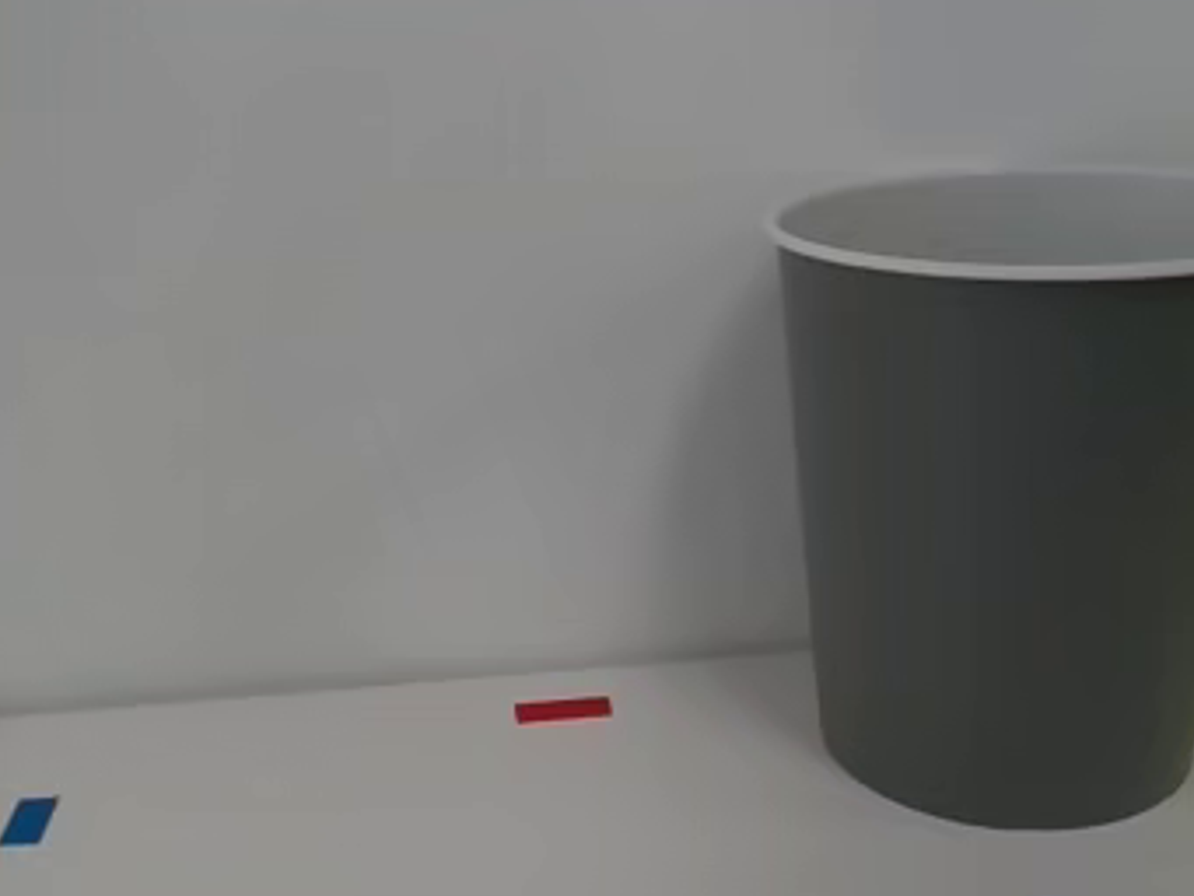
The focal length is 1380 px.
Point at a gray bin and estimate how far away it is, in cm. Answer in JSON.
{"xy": [1034, 495], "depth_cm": 45.9}
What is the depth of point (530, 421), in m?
0.635
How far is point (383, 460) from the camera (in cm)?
63.5
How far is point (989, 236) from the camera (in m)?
0.603
